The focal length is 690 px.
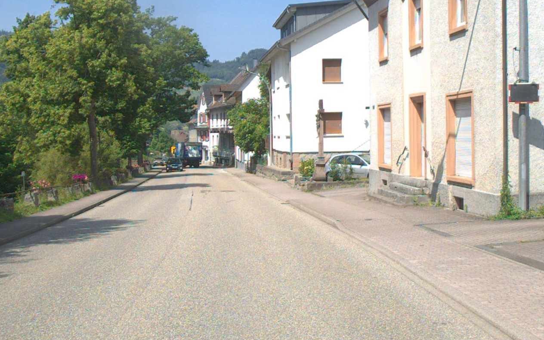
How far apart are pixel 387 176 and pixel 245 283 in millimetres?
16560

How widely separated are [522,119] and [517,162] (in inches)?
38.2

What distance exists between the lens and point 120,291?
8254 millimetres

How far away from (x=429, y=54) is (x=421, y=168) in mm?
3634

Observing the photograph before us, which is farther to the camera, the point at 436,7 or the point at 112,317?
the point at 436,7

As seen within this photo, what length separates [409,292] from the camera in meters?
8.08

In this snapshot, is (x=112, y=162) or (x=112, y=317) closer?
(x=112, y=317)

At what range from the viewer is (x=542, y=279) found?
8.32 metres

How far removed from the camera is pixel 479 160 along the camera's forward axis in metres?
16.6

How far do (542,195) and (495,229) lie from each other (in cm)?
299

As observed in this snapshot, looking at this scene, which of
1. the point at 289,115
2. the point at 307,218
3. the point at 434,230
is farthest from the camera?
the point at 289,115

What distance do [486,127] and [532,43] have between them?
2.05 meters

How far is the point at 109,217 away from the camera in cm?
2010

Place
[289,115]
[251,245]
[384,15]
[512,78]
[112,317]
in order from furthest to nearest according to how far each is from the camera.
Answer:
[289,115] > [384,15] > [512,78] > [251,245] > [112,317]

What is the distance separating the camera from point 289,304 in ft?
24.7

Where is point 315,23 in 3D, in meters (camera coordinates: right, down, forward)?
(2.51, -8.04, 39.76)

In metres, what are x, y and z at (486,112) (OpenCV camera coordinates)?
(4.99, -1.28, 16.09)

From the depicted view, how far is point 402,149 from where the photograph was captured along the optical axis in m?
22.7

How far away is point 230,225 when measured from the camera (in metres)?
16.2

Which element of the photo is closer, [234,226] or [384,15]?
[234,226]

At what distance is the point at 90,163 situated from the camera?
42091 millimetres

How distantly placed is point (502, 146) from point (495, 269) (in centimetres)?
694

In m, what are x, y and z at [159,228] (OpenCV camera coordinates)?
(-2.51, 1.26, 15.65)
